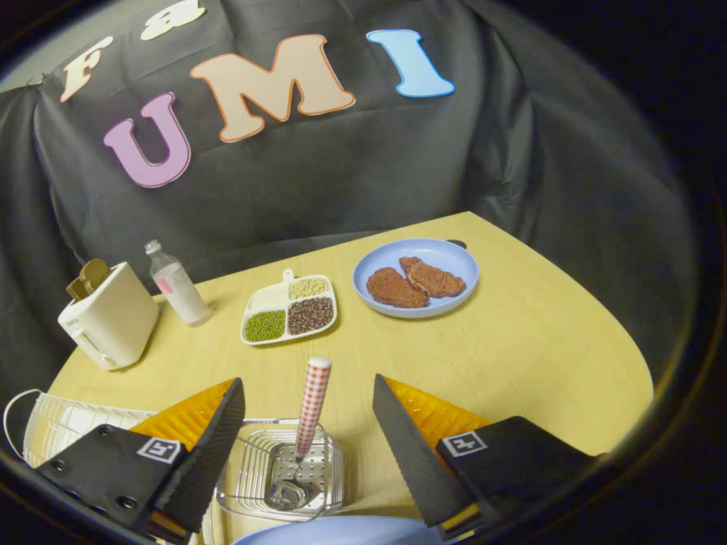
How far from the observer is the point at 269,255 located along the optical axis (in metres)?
0.75

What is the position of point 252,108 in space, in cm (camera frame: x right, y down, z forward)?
(-25.2, -48.8, 51.0)

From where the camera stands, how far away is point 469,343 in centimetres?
30.6

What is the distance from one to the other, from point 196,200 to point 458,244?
2.242 ft

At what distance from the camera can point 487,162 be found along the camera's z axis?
65.9 cm

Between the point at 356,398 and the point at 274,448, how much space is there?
0.365 ft

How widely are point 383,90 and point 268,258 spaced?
65.1 cm

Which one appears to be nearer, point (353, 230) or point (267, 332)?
point (267, 332)

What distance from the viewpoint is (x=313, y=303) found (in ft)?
1.34

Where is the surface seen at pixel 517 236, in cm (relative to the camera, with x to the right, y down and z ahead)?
(53.4, -13.9, 78.6)

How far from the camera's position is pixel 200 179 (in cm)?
58.6

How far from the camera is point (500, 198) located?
2.346ft

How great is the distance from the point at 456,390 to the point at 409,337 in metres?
0.11

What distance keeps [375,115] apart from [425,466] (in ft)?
2.43

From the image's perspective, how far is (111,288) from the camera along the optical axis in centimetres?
33.6

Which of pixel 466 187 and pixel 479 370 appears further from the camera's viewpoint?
pixel 466 187

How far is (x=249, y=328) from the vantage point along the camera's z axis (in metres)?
0.38

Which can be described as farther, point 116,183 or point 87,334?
point 116,183

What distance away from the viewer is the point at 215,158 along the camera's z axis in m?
0.56

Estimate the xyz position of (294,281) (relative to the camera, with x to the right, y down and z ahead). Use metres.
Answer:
(-0.126, 0.020, 0.476)

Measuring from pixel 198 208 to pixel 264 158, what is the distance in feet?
0.84

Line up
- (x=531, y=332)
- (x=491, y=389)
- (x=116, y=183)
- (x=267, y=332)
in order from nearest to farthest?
1. (x=491, y=389)
2. (x=531, y=332)
3. (x=267, y=332)
4. (x=116, y=183)

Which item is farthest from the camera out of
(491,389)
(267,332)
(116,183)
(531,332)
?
(116,183)
